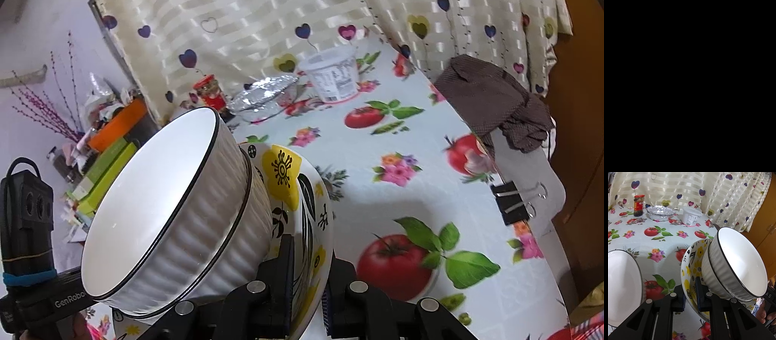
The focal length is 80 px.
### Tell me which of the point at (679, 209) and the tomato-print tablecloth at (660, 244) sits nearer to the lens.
The tomato-print tablecloth at (660, 244).

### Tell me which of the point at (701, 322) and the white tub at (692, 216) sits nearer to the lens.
The point at (701, 322).

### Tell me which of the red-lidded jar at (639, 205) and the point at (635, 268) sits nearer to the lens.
The point at (635, 268).

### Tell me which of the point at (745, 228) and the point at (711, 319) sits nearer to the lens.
The point at (711, 319).

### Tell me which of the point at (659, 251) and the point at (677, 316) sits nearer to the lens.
The point at (677, 316).

